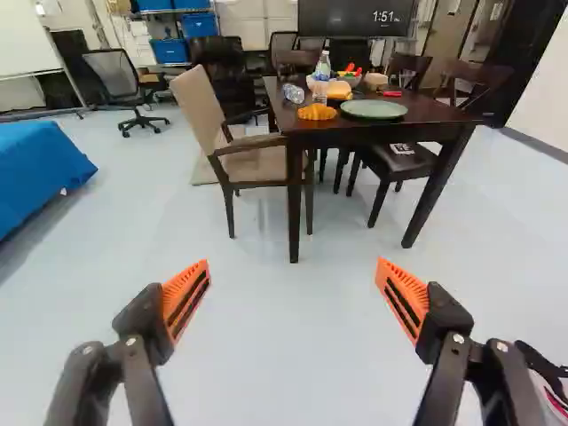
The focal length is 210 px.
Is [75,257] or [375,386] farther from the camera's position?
[75,257]

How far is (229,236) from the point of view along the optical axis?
1.30 metres

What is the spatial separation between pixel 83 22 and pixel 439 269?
18.235ft

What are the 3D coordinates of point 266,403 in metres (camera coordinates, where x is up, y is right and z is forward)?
(-0.634, -0.092, 0.725)

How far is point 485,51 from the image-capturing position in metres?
4.41

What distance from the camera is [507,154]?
225.3cm

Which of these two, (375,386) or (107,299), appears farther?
(107,299)

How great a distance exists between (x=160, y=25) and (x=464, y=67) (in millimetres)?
4464

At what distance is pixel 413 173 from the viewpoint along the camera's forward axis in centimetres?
114.4

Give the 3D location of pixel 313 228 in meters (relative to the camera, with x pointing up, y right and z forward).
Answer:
(-0.050, 0.132, 1.363)

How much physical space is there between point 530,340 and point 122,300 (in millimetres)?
1858

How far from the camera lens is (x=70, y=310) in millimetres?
951

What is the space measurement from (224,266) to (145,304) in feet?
3.56

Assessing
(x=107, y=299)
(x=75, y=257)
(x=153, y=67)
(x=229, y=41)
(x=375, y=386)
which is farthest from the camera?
(x=153, y=67)

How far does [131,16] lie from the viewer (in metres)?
2.70

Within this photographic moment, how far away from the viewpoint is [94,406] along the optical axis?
8.7cm

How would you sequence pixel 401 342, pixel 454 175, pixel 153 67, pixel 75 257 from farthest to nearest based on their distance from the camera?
1. pixel 153 67
2. pixel 454 175
3. pixel 75 257
4. pixel 401 342

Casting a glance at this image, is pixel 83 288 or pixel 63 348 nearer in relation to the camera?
pixel 63 348

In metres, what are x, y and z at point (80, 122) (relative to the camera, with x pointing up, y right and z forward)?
(1.505, -3.250, 3.141)

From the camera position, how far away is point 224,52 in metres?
2.75

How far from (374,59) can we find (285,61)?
3821mm

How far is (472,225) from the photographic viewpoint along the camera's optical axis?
1.40 meters

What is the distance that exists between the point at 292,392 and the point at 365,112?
42.09 inches
